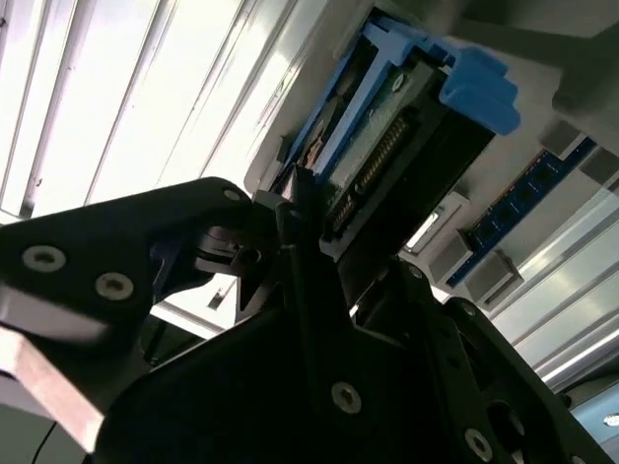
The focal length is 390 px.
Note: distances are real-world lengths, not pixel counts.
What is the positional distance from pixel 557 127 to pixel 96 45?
279 mm

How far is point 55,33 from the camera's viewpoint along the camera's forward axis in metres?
0.227

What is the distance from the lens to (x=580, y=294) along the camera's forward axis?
0.315 metres

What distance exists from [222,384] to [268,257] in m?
0.053

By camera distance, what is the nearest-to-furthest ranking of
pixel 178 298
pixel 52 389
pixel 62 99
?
pixel 52 389
pixel 62 99
pixel 178 298

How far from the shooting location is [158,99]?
24.6 centimetres

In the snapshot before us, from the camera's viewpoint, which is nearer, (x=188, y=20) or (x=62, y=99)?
(x=188, y=20)

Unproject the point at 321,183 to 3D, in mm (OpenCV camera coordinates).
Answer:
(5, -19, 153)

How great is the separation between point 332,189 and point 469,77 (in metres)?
0.060

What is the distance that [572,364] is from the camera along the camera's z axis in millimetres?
357

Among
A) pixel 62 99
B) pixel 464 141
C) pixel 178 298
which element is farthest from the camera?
pixel 178 298

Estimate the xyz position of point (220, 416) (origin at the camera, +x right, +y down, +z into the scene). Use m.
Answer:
(-0.014, 0.029, 0.060)

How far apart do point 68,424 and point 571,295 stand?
0.357 metres

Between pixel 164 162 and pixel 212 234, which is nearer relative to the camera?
pixel 212 234

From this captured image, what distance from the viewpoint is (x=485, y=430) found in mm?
71

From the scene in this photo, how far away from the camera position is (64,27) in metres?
0.225

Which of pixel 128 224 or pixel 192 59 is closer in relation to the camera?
pixel 128 224

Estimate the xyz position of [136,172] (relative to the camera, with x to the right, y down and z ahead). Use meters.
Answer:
(-0.122, -0.042, 0.274)

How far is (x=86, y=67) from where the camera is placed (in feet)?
0.777

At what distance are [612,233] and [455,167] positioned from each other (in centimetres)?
25.5

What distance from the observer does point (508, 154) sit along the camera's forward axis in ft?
0.807

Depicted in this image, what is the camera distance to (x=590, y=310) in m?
0.323

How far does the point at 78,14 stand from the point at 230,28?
88 millimetres
